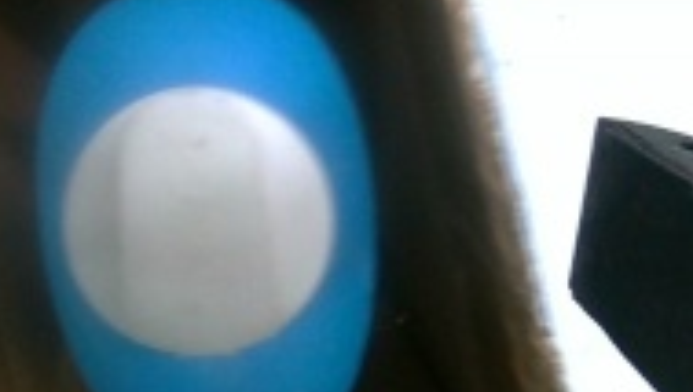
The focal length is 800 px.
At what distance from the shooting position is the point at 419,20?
0.459 ft

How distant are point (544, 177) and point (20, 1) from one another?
0.19 m

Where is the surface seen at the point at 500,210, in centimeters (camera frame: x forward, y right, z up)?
(13.0, 2.3, -0.2)

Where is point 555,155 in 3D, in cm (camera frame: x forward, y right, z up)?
(30.3, 7.2, 1.5)

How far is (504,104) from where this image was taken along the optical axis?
0.30 metres

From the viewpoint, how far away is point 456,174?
0.14m

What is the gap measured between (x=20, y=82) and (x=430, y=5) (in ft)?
0.40

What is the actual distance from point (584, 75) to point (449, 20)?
0.615 feet

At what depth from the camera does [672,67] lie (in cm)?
30.4

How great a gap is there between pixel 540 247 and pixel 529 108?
0.164 feet

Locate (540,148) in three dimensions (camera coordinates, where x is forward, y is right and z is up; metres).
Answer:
(0.301, 0.067, 0.018)

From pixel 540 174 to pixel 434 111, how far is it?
0.17 meters

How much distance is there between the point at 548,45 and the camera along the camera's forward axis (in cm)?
29.6

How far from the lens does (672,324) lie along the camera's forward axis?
0.305 ft

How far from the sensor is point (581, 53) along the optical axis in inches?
11.75

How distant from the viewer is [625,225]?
0.10 m

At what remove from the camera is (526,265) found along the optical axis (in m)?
0.13

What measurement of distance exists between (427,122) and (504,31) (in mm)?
154
